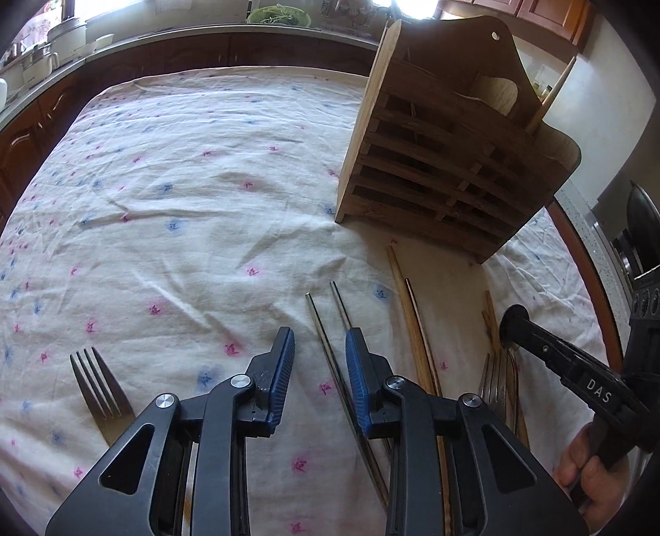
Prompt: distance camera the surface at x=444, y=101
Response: 9 centimeters.

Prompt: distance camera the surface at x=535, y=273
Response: 21 centimeters.

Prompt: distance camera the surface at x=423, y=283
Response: 16 centimeters.

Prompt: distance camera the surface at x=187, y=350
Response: 11 centimeters.

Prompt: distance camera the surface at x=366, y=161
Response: 13 centimeters.

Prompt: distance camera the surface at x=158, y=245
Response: 13 centimeters.

